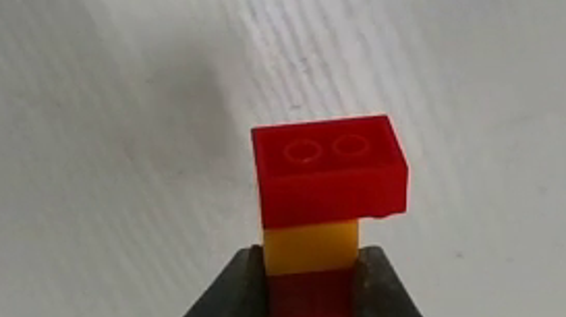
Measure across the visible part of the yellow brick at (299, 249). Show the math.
True size ≈ 1.6 cm
Edges: (264, 254), (356, 243)
Apparent size = √((356 − 264)² + (254 − 243)²) = 93 px
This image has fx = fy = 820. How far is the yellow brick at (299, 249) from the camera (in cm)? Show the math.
Distance from the camera = focal length × true size / apparent size = 820 × 1.6 / 93 = 14.1 cm
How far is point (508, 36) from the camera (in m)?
0.209
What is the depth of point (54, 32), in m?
0.176
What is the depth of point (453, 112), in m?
0.211
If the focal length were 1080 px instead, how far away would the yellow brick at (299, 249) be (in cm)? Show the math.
Distance from the camera = focal length × true size / apparent size = 1080 × 1.6 / 93 = 18.6 cm
